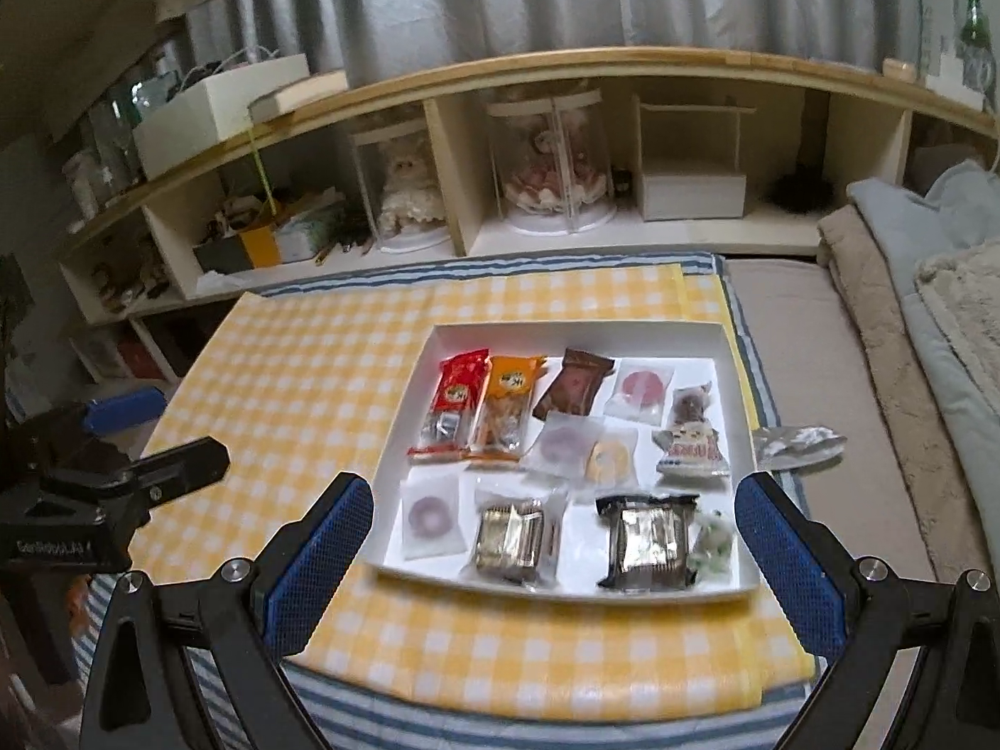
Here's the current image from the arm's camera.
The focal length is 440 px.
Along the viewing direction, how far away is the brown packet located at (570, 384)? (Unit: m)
0.427 m from the camera.
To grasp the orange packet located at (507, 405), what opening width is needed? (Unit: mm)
Approximately 45 mm.
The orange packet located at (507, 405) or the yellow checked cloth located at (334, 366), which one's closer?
I'd say the orange packet.
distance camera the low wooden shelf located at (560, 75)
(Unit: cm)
That's 45.2 cm.
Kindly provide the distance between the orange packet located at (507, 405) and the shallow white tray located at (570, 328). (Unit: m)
Roughly 0.104 m.
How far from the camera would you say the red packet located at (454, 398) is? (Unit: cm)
Somewhere near 41.4 cm.
